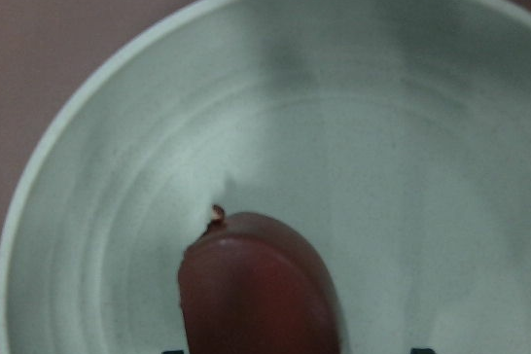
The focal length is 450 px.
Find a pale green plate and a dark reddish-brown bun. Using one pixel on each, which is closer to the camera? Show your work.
Pale green plate: pixel (384, 118), depth ≈ 13.9 cm
Dark reddish-brown bun: pixel (262, 321), depth ≈ 11.3 cm
Comparison: 11.3 < 13.9
Answer: dark reddish-brown bun
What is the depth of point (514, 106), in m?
0.132
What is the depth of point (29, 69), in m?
0.136
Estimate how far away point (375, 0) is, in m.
0.116
